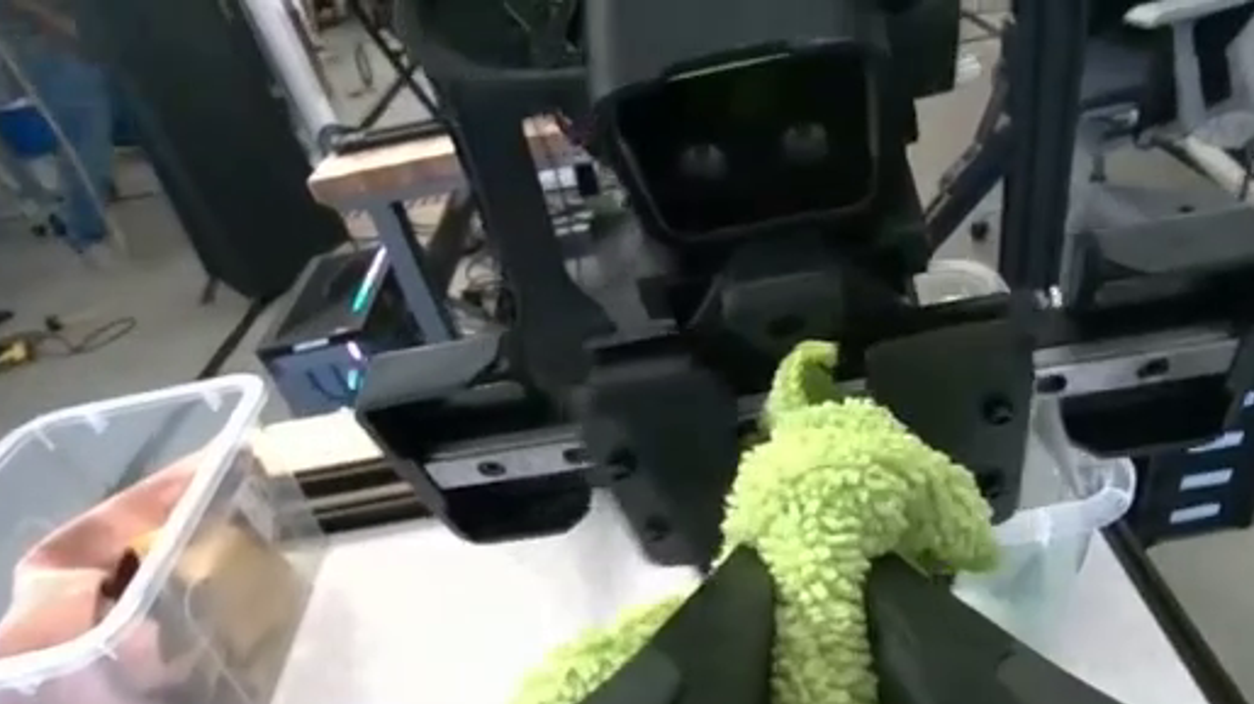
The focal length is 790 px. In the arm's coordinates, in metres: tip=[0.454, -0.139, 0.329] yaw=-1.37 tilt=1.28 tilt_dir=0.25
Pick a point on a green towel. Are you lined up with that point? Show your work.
Green towel: pixel (816, 639)
Spot straight below the gripper: (816, 583)
Error right in the image ≈ 0.000 m
Error up in the image ≈ -0.020 m
Image right, in the arm's axes = (cos(yaw), sin(yaw)) = (cos(-1.37), sin(-1.37)) = (0.199, -0.980)
Image up, in the arm's axes = (-sin(yaw), cos(yaw)) = (0.980, 0.199)
Move = error right * image right + error up * image up = 0.000 * (0.199, -0.980) + (-0.020) * (0.980, 0.199) = (-0.020, -0.004) m
New position = tip + move = (0.454, -0.139) + (-0.020, -0.004) = (0.434, -0.143) m
Length of the move = sqrt((-0.020)^2 + (-0.004)^2) = 0.02040 m
Lined up (within 0.02 m)? 0.02040 >= 0.02, so no
